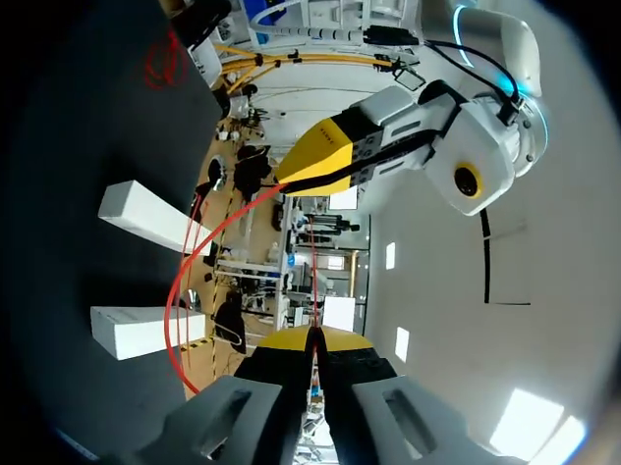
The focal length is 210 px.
i need the depth for the white boxes near (x=144, y=214)
I need it in cm. Return JSON. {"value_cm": 26}
i need the depth for pixel (x=179, y=326)
I need it in cm. Return JSON. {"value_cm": 34}
i need the depth for pixel (x=406, y=261)
I need it in cm. Return JSON. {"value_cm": 357}
i need the depth for pixel (x=438, y=349)
I need it in cm. Return JSON. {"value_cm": 190}
